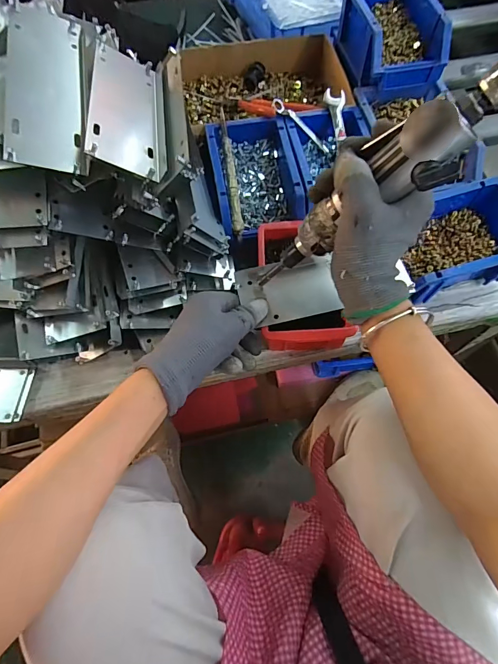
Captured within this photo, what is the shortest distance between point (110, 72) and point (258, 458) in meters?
0.996

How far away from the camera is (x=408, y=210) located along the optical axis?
0.275 metres

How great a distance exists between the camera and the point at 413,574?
1.080 feet

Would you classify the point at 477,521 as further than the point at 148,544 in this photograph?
No

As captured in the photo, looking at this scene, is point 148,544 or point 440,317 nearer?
point 148,544

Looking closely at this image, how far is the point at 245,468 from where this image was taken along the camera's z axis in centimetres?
112.1

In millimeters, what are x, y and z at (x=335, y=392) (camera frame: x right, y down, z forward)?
(174, 119, 745)

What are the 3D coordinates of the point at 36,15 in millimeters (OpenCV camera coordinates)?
(-201, -301, 353)

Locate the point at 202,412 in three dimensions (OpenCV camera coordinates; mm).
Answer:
(-93, 161, 761)

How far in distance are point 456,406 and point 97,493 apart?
263 mm

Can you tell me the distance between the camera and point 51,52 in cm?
35.2

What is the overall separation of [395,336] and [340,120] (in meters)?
0.336

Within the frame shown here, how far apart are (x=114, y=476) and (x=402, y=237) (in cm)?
27.8

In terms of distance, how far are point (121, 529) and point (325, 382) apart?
0.535m

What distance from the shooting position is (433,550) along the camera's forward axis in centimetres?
31.8

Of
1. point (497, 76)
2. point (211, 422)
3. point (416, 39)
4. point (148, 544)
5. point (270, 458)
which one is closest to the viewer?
point (497, 76)

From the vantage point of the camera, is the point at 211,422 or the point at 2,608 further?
the point at 211,422

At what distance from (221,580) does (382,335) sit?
0.310 meters

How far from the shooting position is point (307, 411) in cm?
76.9

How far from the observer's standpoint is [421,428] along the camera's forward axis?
0.294 meters

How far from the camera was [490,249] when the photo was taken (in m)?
0.421

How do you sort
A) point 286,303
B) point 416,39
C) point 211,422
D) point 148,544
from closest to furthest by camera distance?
point 148,544 < point 286,303 < point 416,39 < point 211,422

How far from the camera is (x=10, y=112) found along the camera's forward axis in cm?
31.7
